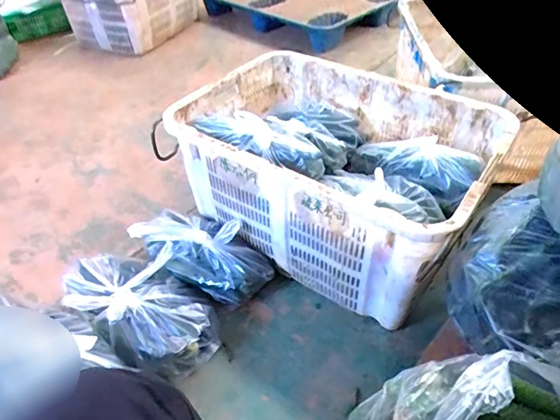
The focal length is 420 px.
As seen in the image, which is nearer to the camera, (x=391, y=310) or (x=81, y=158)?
(x=391, y=310)

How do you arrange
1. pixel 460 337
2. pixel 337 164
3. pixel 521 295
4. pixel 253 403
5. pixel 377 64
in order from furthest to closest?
pixel 377 64 → pixel 337 164 → pixel 253 403 → pixel 460 337 → pixel 521 295

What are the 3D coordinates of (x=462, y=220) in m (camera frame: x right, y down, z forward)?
(0.296, 0.018, 0.680)

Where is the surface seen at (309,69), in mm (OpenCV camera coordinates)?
(84, -399, 1189)

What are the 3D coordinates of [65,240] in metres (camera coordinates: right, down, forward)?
(-0.559, 0.079, 1.094)

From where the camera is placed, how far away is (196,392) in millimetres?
834

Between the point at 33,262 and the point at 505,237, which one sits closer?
the point at 505,237

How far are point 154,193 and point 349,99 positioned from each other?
0.63 metres

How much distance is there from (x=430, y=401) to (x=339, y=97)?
0.87m

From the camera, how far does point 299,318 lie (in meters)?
0.97

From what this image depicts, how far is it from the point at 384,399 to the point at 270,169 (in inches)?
17.52

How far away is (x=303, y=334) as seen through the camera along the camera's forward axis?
93.3 centimetres

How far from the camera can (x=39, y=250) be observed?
110.0 cm

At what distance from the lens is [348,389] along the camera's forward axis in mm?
830

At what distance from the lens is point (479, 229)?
2.292ft

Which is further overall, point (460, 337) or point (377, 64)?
point (377, 64)

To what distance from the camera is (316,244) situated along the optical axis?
88.3cm

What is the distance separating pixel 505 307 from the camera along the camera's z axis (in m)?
0.62

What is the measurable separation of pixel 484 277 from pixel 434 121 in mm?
529

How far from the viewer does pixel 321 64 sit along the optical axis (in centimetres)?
117.1

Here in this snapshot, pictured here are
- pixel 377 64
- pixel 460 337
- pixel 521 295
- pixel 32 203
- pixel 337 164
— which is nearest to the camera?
pixel 521 295

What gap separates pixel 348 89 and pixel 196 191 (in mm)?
501

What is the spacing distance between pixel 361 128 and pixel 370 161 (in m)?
0.15
